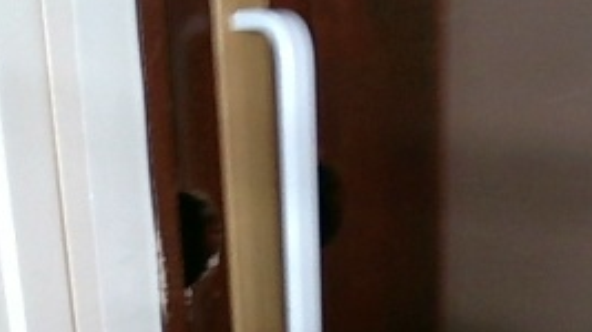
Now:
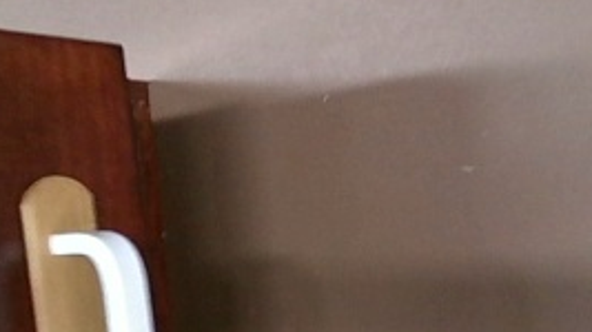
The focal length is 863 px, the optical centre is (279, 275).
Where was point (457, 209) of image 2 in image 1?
out of view
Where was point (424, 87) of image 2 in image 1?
out of view
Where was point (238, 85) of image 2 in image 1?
out of view
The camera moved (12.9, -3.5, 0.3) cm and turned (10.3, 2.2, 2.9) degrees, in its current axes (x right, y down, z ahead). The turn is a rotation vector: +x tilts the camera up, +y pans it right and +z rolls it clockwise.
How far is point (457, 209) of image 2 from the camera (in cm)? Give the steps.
Same point in image 1: out of view, so can't triangulate
Depth by eye ≈ 35.9 cm
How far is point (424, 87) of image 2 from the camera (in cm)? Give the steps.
Same point in image 1: out of view, so can't triangulate
Depth by eye ≈ 36.0 cm
